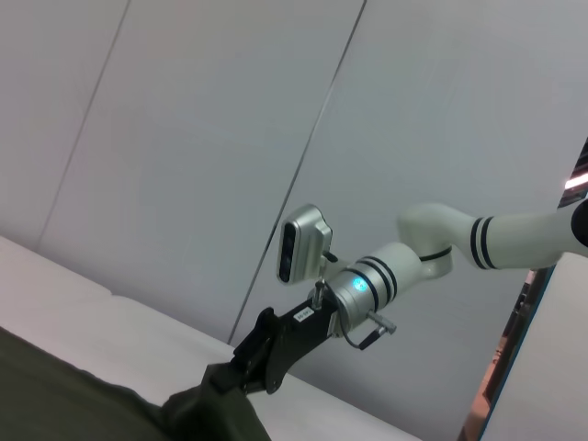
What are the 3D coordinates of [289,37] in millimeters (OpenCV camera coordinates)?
(3, -287, 864)

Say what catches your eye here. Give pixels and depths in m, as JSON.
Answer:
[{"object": "pale wall", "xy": [185, 138], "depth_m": 0.901}]

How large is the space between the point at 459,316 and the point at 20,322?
0.587 metres

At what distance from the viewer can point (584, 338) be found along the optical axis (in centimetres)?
208.9

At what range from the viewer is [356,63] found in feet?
2.773

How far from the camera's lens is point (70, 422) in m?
0.482

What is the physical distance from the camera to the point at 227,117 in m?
0.886

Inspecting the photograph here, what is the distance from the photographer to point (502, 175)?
2.660 feet

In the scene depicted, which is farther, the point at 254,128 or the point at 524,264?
the point at 254,128

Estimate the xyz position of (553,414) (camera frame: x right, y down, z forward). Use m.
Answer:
(0.987, 0.711, 2.101)

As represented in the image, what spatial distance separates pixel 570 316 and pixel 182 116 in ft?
5.888

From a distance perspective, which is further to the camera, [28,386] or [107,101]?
[107,101]

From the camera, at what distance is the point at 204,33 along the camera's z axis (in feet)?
2.922

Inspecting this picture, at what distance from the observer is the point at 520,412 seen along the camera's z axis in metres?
2.134

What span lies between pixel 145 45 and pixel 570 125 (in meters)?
0.654

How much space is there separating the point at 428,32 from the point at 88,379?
0.649 metres

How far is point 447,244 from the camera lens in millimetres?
662

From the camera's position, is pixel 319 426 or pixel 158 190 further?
pixel 158 190
